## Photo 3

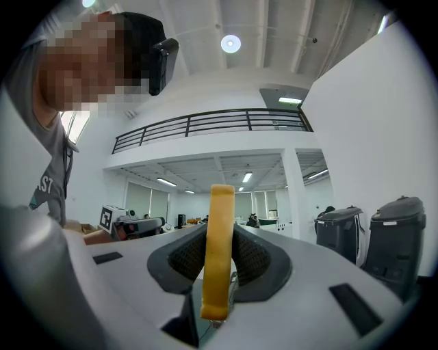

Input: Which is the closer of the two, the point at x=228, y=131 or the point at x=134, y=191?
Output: the point at x=228, y=131
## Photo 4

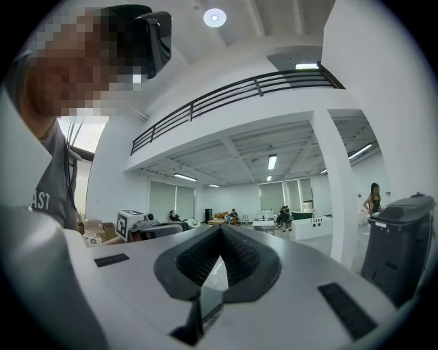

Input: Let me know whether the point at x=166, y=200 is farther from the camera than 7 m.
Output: nope
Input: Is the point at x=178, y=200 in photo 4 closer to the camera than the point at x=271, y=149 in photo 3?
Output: nope
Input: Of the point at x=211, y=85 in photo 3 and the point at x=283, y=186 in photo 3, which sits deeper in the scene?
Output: the point at x=283, y=186 in photo 3
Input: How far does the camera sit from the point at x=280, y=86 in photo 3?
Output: 2.63 m
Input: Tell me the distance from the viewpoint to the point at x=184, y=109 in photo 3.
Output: 2.85 m
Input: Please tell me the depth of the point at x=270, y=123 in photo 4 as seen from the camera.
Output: 1.33 m
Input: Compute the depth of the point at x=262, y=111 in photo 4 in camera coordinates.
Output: 1.27 m
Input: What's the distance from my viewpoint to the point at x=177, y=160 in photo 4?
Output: 3.06 m
